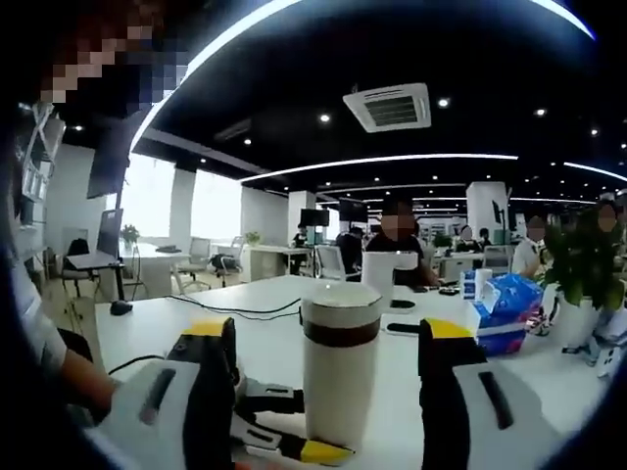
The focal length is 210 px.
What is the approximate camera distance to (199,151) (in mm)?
3727

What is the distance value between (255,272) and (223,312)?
11.676ft

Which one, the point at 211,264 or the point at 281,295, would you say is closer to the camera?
the point at 281,295

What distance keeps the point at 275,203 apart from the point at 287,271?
2892mm

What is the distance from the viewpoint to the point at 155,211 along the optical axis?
3.502 meters

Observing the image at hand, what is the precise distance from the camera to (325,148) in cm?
417.0

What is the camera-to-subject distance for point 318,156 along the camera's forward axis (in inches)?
179.39

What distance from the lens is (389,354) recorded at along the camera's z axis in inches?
15.10

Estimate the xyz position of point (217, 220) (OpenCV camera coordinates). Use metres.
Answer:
(-2.922, -0.195, 5.161)

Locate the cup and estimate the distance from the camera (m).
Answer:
(341, 376), 0.121 m

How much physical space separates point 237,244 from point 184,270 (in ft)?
3.628

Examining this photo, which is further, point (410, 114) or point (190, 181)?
point (190, 181)

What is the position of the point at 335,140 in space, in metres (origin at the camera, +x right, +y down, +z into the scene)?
(0.224, -1.719, 3.808)

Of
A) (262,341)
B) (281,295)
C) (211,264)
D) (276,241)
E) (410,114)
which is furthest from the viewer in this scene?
(276,241)

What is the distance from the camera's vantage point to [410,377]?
0.286 meters

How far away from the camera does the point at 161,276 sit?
203.5cm

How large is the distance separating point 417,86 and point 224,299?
102.35 inches

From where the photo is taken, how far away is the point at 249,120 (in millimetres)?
3130
